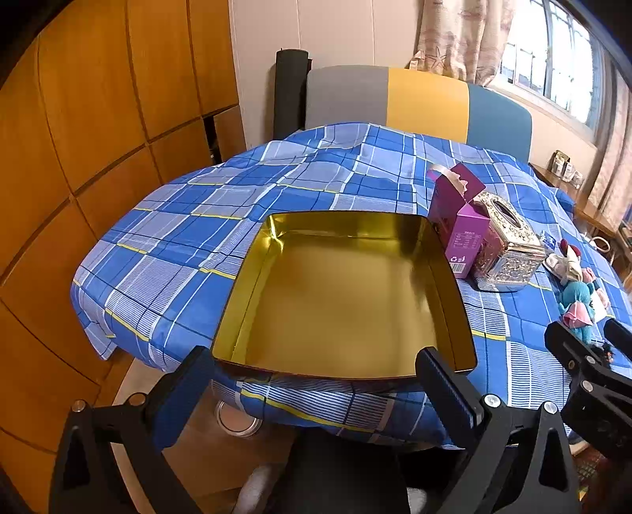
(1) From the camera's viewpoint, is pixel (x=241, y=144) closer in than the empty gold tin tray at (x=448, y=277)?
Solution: no
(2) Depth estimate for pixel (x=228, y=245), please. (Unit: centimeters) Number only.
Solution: 43.7
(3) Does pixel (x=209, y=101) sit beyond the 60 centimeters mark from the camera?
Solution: yes
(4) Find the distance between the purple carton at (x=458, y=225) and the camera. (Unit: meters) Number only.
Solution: 0.278
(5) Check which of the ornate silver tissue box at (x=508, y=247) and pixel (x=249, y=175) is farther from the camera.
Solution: pixel (x=249, y=175)
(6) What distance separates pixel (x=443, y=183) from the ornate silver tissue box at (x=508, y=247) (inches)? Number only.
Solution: 5.4
